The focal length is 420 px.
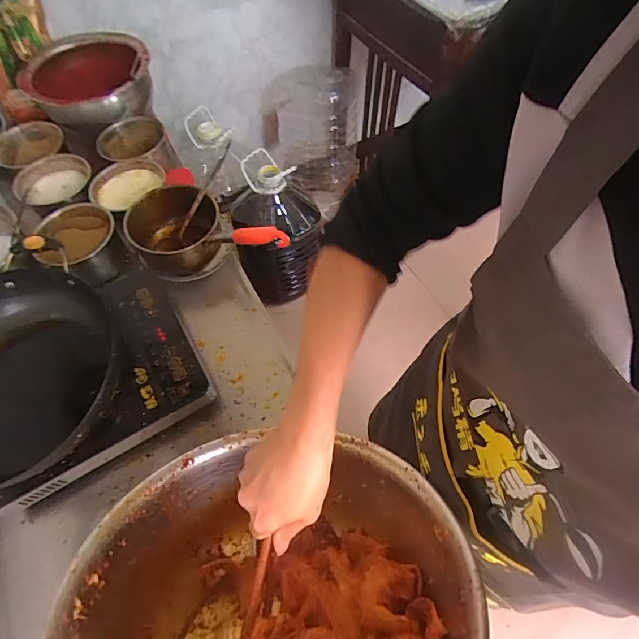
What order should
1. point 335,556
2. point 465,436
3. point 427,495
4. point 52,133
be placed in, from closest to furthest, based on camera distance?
1. point 465,436
2. point 427,495
3. point 335,556
4. point 52,133

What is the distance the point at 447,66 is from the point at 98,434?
119.3cm

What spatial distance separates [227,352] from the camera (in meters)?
0.763

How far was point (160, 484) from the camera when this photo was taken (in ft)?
1.693

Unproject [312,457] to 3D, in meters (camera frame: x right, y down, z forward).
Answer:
(-0.006, 0.113, 0.340)

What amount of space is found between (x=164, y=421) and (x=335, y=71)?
146.5 cm

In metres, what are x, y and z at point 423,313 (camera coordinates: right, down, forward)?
(0.327, -0.019, 1.304)

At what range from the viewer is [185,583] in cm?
53.4

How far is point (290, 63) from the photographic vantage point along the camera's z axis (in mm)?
1833

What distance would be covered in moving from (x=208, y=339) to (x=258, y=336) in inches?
3.72

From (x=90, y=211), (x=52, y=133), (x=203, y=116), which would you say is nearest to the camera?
(x=90, y=211)

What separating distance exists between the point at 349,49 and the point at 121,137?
3.133ft

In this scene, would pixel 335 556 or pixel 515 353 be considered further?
pixel 335 556

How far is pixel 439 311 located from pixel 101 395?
0.998 meters

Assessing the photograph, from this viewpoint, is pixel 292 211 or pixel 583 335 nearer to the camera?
pixel 583 335

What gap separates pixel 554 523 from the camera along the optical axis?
11.06 inches

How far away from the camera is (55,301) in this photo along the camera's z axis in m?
0.677

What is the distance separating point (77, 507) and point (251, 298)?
0.458 m

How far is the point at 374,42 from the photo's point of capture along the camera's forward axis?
4.453ft

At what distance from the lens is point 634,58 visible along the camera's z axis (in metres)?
0.161

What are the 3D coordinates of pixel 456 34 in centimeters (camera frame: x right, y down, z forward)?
(34.5, -72.1, 105.2)

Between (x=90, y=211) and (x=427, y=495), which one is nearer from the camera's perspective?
(x=427, y=495)

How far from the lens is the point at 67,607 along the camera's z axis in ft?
1.284
